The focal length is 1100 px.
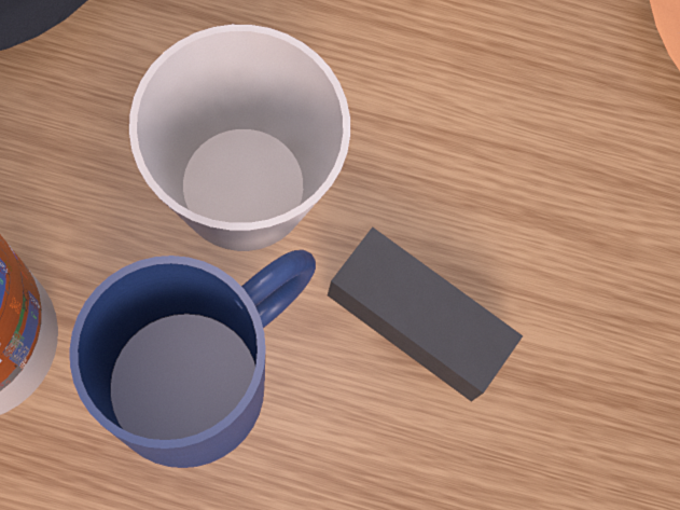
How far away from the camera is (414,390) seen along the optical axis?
507 millimetres

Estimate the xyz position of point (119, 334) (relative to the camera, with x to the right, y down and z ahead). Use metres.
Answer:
(-0.095, 0.034, 0.475)

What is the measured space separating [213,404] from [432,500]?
107mm

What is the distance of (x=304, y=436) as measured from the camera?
498mm

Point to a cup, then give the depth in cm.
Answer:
[239, 133], 52.9 cm

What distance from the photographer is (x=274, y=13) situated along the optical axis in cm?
55.1

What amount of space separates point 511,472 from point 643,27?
0.238 m

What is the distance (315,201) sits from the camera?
1.449ft

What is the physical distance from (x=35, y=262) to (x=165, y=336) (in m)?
0.071

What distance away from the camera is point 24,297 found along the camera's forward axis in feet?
1.409

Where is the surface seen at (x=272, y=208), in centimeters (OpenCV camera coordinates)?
(-3.2, -2.2, 52.0)

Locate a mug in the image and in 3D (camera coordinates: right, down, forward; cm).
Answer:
(180,354), at (-7.2, 4.5, 50.0)

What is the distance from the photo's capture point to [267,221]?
1.437ft

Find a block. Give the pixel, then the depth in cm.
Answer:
[424,315], 48.6 cm

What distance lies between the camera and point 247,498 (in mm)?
489

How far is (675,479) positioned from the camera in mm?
505
